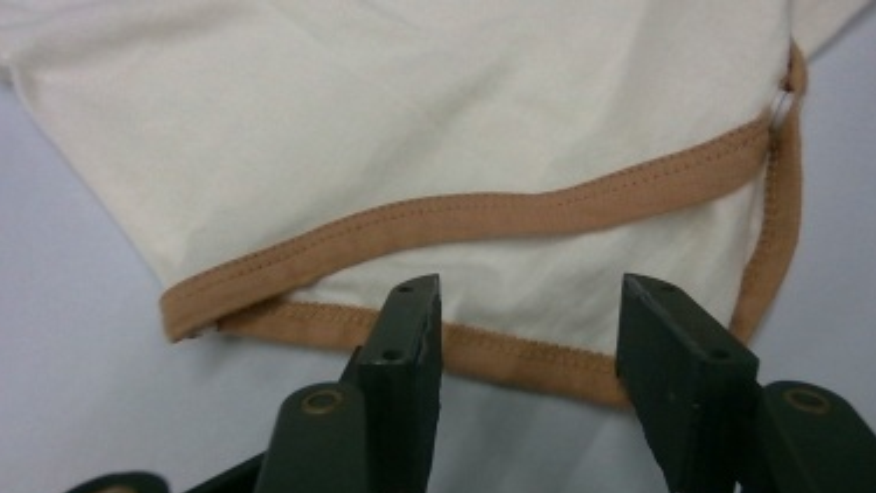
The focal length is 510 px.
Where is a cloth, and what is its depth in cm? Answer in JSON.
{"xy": [328, 148], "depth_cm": 13.6}
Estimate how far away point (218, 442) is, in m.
0.115
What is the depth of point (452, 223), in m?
0.127
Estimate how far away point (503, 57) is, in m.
0.142
